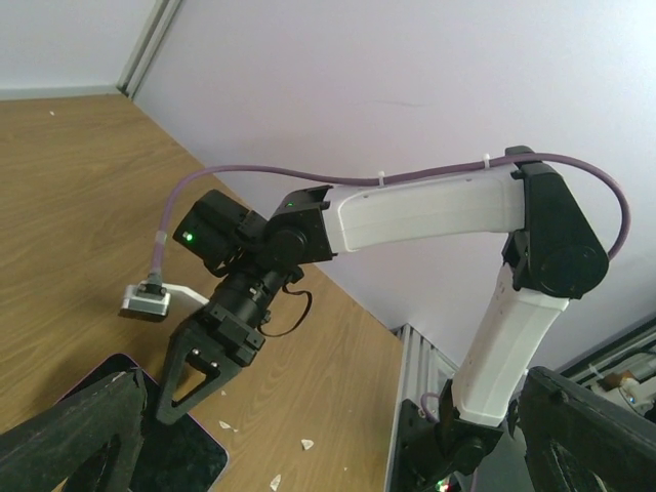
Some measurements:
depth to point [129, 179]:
0.580 m
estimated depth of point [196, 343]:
0.363 m
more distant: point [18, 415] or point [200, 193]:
Point [200, 193]
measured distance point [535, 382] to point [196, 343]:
0.326 m
